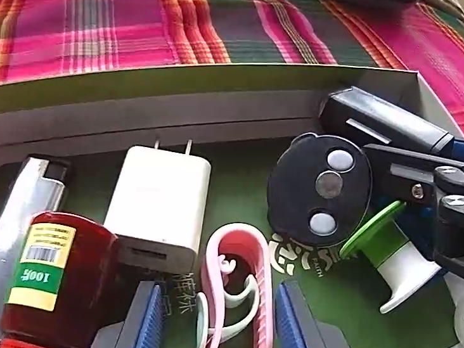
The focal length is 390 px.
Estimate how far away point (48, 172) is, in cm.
14.3
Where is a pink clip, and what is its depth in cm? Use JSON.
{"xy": [238, 297], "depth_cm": 12.3}
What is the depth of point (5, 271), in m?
0.116
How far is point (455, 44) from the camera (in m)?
0.316
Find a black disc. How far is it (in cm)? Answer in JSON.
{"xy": [321, 189], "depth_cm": 14.4}
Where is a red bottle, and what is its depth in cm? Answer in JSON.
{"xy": [64, 275], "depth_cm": 9.9}
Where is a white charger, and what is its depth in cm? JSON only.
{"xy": [156, 218], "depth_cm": 12.6}
